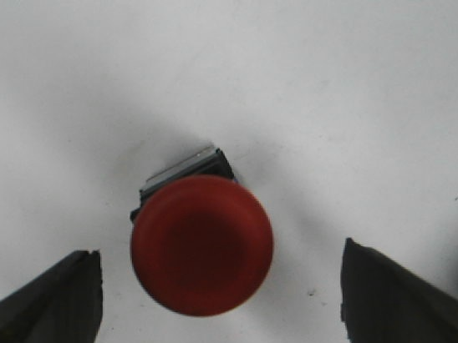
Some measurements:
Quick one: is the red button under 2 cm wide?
nope

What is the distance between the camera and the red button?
Roughly 11 cm.

